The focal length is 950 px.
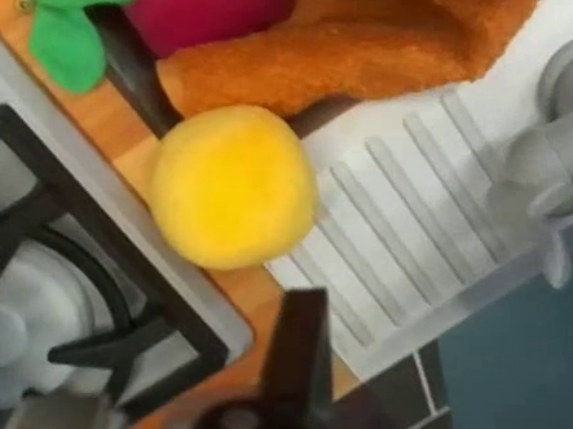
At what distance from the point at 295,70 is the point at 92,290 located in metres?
0.12

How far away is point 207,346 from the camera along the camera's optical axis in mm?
402

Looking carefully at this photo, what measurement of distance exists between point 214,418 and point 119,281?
0.914 ft

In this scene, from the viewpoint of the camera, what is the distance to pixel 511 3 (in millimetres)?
327

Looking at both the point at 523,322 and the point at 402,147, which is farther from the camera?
the point at 402,147

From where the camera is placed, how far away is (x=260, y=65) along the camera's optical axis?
0.36 metres

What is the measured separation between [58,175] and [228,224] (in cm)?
7.7

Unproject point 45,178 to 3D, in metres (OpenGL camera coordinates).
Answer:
(-0.088, 0.013, -0.377)

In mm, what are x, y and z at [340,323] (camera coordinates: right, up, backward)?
(24, -49, -422)

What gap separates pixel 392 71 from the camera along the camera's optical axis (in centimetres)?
35.2

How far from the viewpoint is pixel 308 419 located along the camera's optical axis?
4.68 inches

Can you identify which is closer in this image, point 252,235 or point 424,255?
point 252,235

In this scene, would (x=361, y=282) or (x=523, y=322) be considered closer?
(x=523, y=322)

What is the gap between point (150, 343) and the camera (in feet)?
1.29

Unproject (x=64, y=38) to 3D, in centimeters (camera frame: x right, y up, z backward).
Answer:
(-7.9, 6.4, -36.5)

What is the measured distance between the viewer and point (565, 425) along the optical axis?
0.892 feet

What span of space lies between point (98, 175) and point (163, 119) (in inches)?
1.62

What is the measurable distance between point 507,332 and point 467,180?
0.263 ft

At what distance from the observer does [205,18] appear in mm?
374

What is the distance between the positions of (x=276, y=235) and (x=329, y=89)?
0.06 meters

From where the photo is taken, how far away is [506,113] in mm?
381
